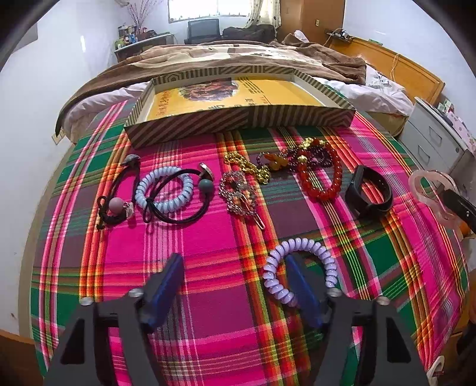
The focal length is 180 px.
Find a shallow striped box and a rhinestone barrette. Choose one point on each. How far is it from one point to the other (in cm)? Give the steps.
Shallow striped box: at (238, 119), depth ≈ 19.8 cm
Rhinestone barrette: at (239, 194), depth ≈ 14.5 cm
Offset in the image plane ≈ 9.4 cm
Depth offset = 19.8 - 14.5 = 5.3 cm
Distance = √(offset in the image plane² + depth offset²) = √(9.4² + 5.3²) = 10.8 cm
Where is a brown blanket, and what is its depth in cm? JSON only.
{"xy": [238, 56], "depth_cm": 69.1}
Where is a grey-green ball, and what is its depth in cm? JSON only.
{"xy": [206, 186], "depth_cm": 15.0}
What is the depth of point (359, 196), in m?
0.137
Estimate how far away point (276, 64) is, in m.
0.661
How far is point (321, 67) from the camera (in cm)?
74.2
